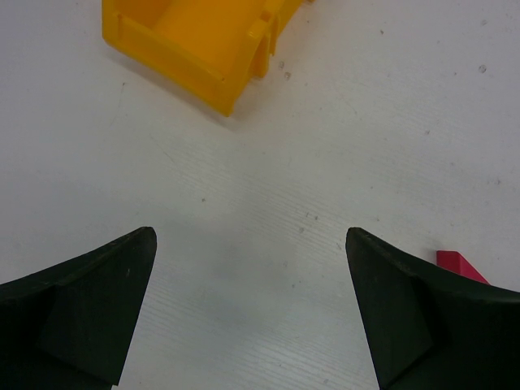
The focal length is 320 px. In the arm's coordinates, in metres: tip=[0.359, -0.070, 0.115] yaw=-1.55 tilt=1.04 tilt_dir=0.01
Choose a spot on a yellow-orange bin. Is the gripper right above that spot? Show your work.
Yellow-orange bin: pixel (210, 45)
Spot straight below the gripper: (250, 254)
Offset right in the image ~ -0.037 m
Offset up in the image ~ 0.184 m
Image right, in the arm's axes = (cos(yaw), sin(yaw)) = (cos(-1.55), sin(-1.55)) = (0.021, -1.000)
Image up, in the arm's axes = (-sin(yaw), cos(yaw)) = (1.000, 0.021)
Move = offset right * image right + offset up * image up = -0.037 * (0.021, -1.000) + 0.184 * (1.000, 0.021) = (0.183, 0.041) m
Goal = tip + move = (0.359, -0.070) + (0.183, 0.041) = (0.542, -0.029) m
Length of the move = sqrt(0.183**2 + 0.041**2) = 0.188 m
Lined up (within 0.02 m)? 0.188 >= 0.02, so no
